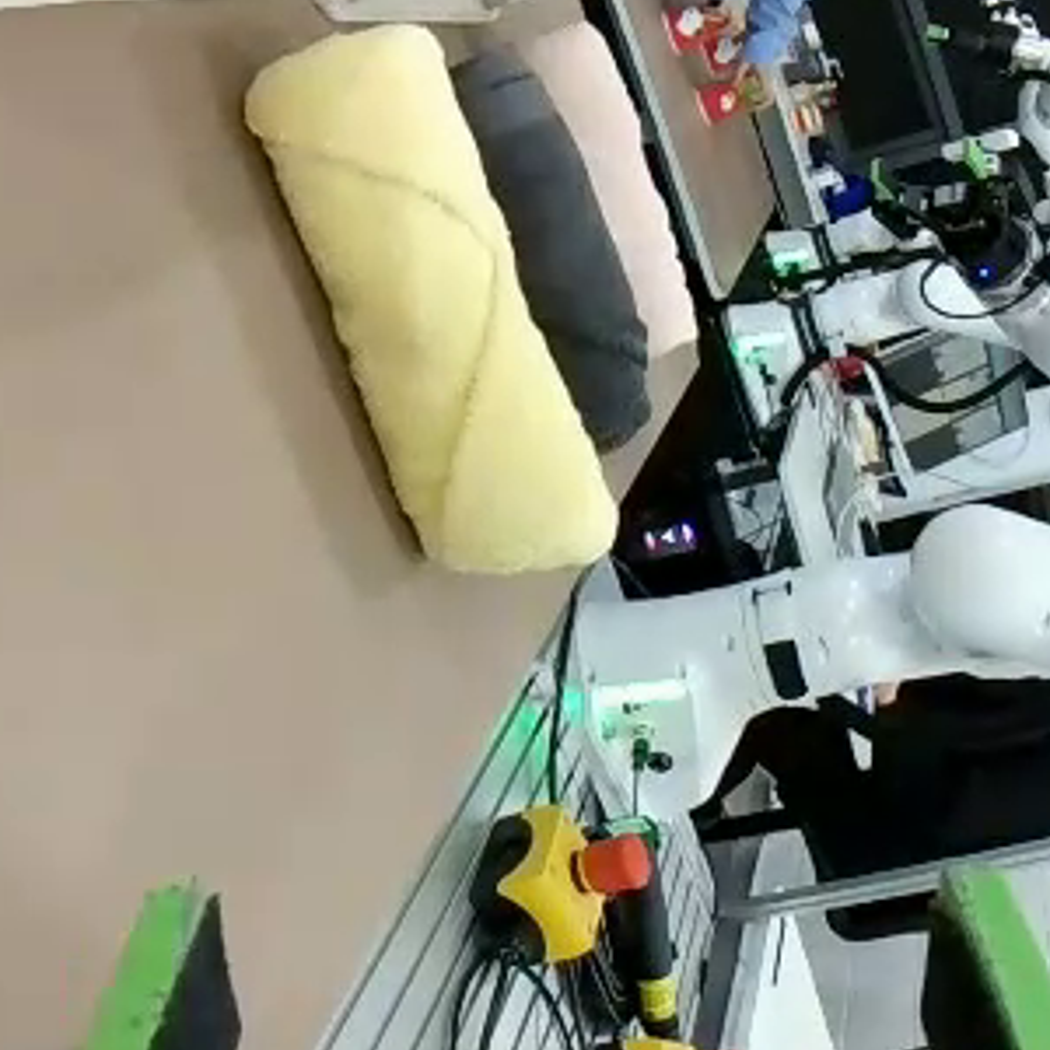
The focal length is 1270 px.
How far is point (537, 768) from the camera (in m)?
0.943
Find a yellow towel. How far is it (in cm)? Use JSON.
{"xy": [432, 288], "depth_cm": 45.7}
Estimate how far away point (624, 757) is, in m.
1.028
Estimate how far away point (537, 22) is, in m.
0.903
